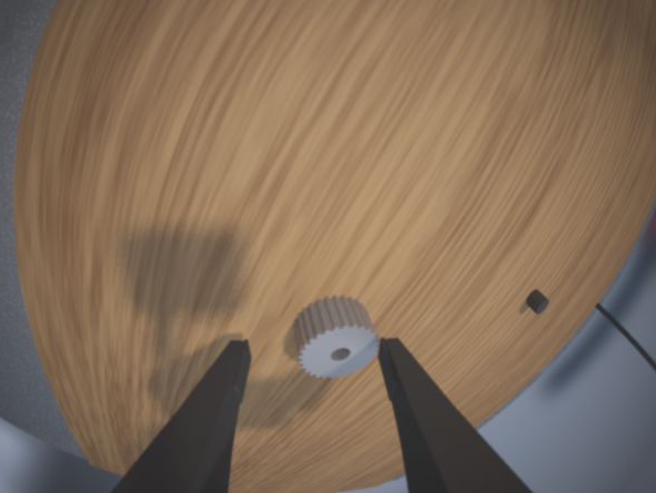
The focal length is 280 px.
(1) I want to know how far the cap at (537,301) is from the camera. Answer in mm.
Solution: 177 millimeters
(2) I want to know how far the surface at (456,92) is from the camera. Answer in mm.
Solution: 98 millimeters
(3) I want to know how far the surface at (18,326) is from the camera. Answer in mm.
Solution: 923 millimeters
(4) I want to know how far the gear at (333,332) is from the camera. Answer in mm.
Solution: 119 millimeters
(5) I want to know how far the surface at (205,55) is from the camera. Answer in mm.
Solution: 74 millimeters
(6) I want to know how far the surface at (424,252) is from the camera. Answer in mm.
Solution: 136 millimeters
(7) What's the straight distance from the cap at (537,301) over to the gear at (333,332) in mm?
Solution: 173 millimeters
